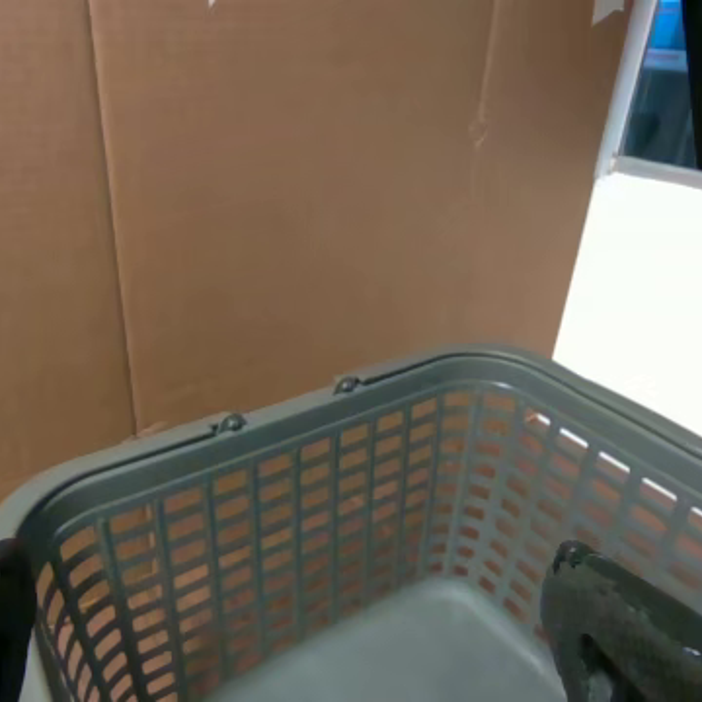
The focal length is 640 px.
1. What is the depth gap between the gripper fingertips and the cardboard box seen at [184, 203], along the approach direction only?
The forward distance from the fingertips along the tool axis to the cardboard box seen at [184, 203] is 41.1cm.
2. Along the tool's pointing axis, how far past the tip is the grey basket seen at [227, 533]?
Only counting the approach direction, the grey basket seen at [227, 533] is forward of the fingertip plane by 27.5cm.
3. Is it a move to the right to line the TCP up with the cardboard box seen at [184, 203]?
no
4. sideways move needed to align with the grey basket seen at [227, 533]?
The left-right offset of the grey basket seen at [227, 533] with respect to the end effector is 4.1cm left.
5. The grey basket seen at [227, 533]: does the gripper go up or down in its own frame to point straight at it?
In the gripper's frame, pointing straight at the grey basket seen at [227, 533] requires the gripper to move down.
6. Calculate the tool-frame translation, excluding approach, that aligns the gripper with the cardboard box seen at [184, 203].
The alignment correction needed for the cardboard box seen at [184, 203] in gripper coordinates is 7.7cm left and 3.8cm down.
